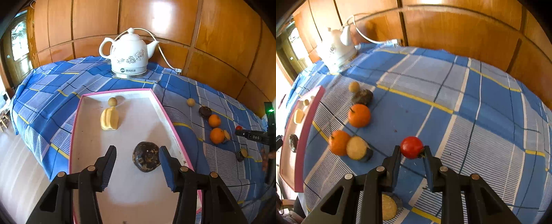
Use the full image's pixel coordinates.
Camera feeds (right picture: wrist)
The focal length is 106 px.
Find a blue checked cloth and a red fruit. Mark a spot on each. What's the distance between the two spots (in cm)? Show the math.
Blue checked cloth: pixel (448, 86), depth ≈ 19.1 cm
Red fruit: pixel (411, 147), depth ≈ 10.6 cm
Difference in the image plane ≈ 11.8 cm
Depth difference = 19.1 - 10.6 = 8.5 cm
Distance = sqrt(difference in the image plane^2 + depth difference^2) = sqrt(11.8^2 + 8.5^2) = 14.5 cm
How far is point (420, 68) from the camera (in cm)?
22.9
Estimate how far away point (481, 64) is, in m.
0.226
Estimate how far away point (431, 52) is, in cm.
26.7
